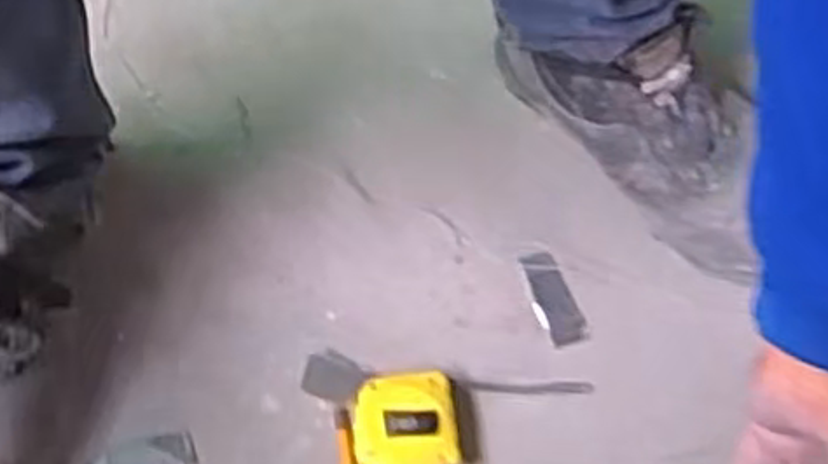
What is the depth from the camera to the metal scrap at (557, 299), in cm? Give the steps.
Edges: (529, 253), (573, 344)
Actual size across the view ~ 7.1 cm
Size in the image = sqrt((573 - 529)**2 + (344 - 253)**2) = 101 px
Focal length ~ 1150 px
Depth = focal length * actual size / size in the image = 1150 * 7.1 / 101 = 80.8 cm
